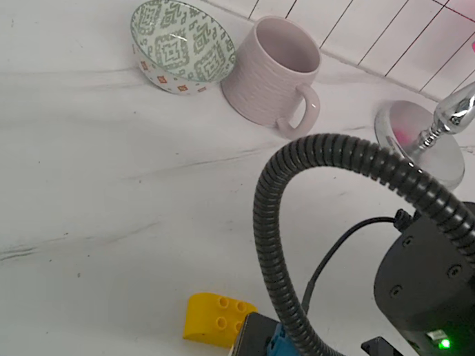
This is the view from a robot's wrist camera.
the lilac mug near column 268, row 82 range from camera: 50.7 cm
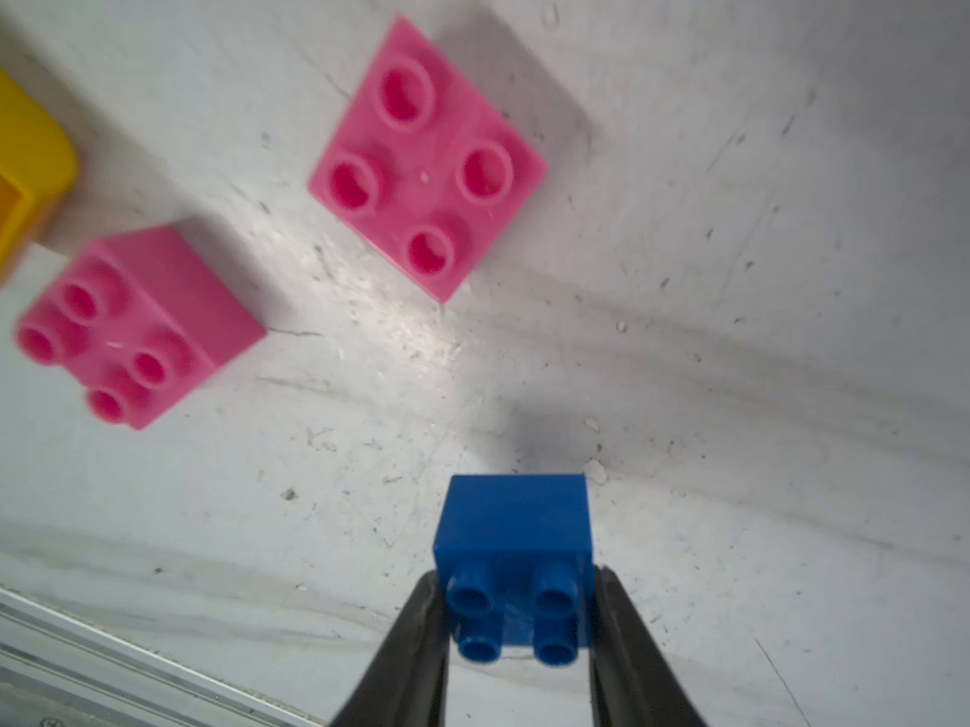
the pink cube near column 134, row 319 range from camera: 8.4 cm
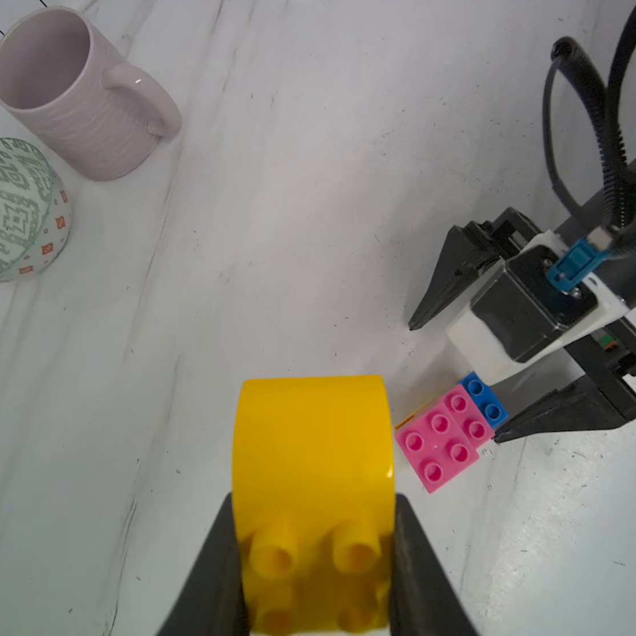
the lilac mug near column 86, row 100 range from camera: 28.7 cm
